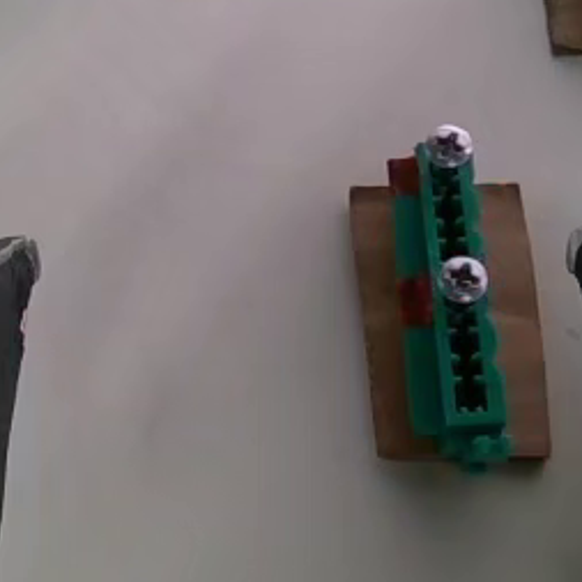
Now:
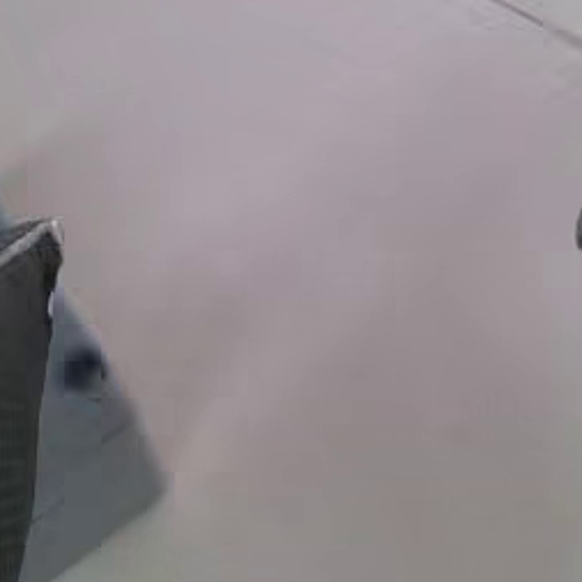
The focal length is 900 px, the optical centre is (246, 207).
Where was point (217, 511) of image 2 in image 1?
out of view
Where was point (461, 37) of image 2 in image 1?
out of view
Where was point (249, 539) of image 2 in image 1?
out of view
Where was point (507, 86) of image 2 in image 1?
out of view
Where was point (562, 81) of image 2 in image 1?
out of view
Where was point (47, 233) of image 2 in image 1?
on the gripper
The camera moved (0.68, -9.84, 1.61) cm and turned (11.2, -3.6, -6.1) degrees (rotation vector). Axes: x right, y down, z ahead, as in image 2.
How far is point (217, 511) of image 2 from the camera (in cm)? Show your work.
Same point in image 1: out of view, so can't triangulate
Depth by eye ≈ 18.6 cm
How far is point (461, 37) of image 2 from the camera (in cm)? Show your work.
Same point in image 1: out of view, so can't triangulate
Depth by eye ≈ 26.7 cm
